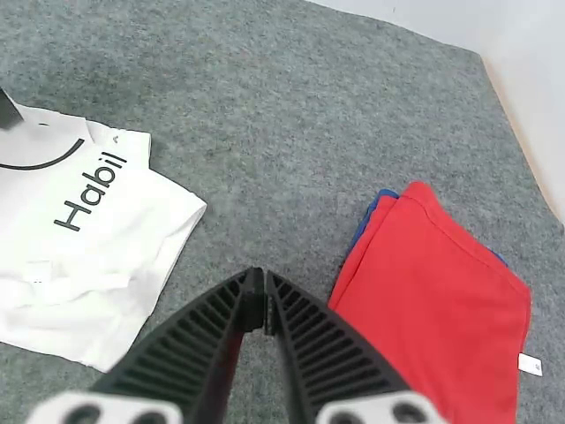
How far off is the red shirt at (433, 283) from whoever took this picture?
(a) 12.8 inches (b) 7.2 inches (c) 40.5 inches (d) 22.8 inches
(a)
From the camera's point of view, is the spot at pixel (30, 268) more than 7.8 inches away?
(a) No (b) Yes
(b)
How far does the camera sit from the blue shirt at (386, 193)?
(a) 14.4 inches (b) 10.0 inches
(a)
